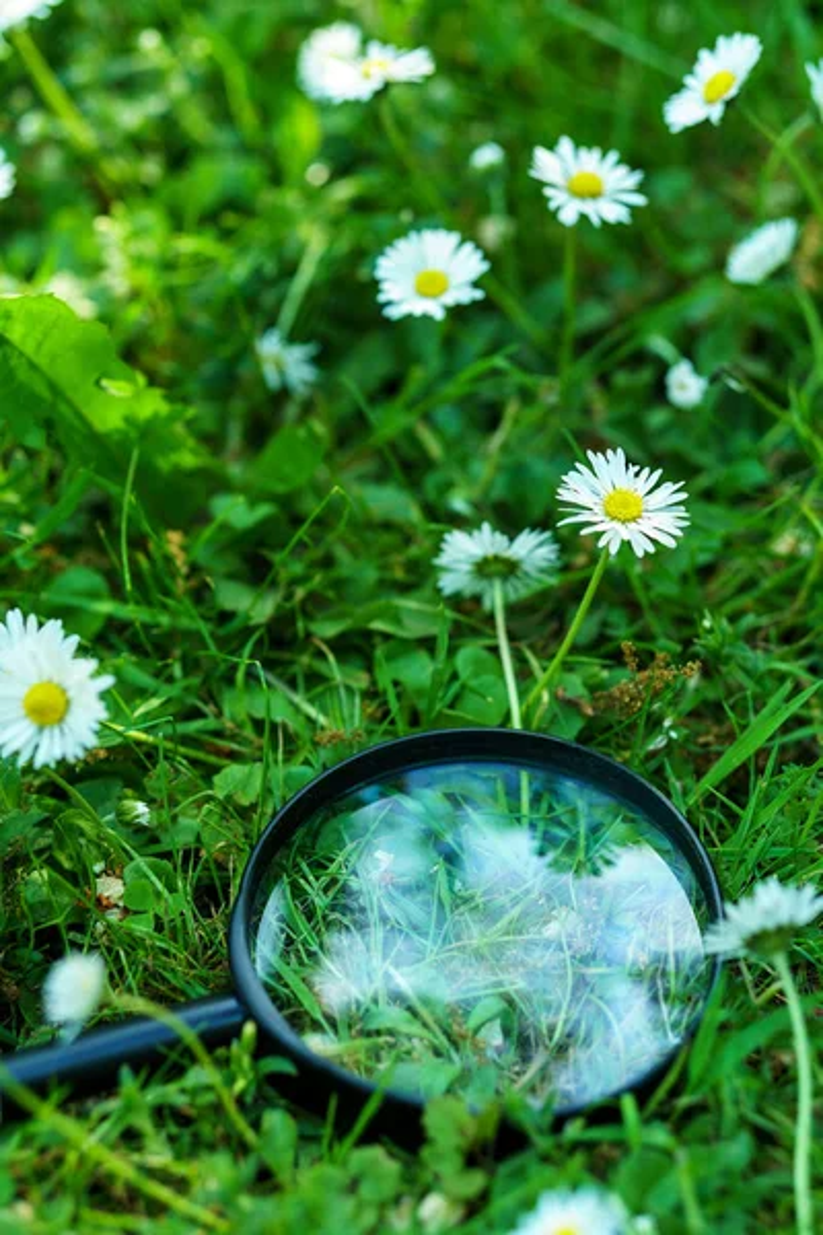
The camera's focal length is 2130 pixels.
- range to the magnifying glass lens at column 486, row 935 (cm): 35
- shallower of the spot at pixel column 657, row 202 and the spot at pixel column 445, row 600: spot at pixel column 445, row 600
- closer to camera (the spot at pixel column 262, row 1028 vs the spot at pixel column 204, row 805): spot at pixel column 262, row 1028
